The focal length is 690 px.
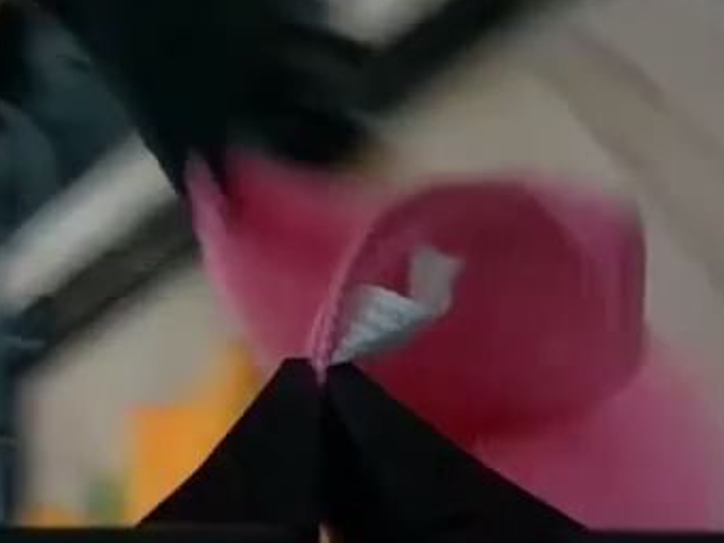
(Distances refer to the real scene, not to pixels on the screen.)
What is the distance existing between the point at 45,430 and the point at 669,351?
49.0 cm

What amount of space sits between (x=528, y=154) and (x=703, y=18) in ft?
0.432

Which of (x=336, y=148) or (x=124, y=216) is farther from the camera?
(x=124, y=216)

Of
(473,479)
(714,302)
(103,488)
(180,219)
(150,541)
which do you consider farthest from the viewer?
(180,219)

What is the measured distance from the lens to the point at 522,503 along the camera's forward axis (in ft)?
0.215

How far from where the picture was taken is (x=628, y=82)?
1.538 ft

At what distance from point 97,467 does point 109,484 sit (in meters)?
0.026

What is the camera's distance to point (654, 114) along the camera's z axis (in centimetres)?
45.1

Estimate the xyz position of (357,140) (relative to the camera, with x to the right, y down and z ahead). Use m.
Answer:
(-0.005, -0.105, 0.561)

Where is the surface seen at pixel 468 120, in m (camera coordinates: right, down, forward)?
(0.075, -0.109, 0.516)

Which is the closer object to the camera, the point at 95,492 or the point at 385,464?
the point at 385,464

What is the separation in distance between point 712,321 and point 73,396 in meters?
0.485

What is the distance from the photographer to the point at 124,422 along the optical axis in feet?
1.770

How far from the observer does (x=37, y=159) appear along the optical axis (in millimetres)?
2230

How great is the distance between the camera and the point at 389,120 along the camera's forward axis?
554 mm

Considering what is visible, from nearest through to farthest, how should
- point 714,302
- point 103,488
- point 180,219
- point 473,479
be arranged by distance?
point 473,479
point 714,302
point 103,488
point 180,219

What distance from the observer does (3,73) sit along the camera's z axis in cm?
196.8

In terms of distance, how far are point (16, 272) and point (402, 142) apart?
441 mm

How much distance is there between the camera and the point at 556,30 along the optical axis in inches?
20.33

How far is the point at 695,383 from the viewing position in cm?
37.2

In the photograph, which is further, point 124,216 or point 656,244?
point 124,216

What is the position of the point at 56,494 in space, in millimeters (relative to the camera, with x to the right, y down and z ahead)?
(-252, 185, 539)

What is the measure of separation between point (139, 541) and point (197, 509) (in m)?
0.027
